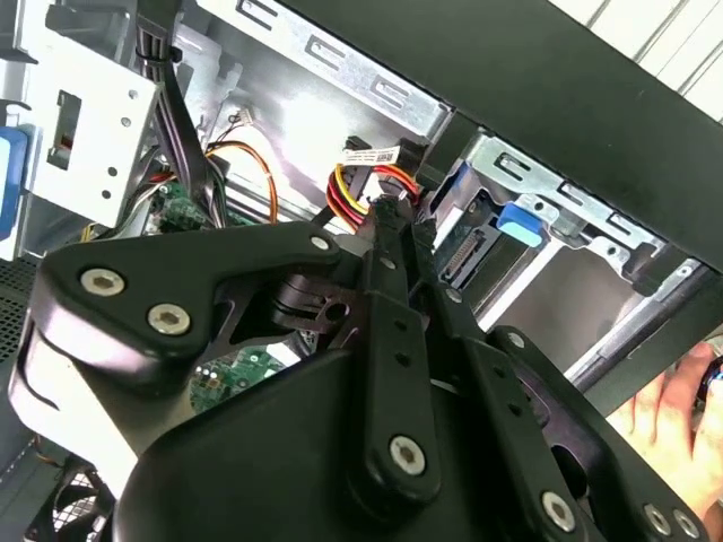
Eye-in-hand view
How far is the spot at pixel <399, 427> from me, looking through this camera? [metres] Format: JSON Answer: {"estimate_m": 0.067}
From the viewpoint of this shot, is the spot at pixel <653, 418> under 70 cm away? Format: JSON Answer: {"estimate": true}
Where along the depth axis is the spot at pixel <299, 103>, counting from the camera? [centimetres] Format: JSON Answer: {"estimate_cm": 30.0}
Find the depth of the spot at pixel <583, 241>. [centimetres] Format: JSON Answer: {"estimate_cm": 17.1}
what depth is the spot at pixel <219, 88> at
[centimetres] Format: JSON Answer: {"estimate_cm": 24.1}
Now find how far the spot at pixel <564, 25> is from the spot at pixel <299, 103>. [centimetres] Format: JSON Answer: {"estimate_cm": 20.7}
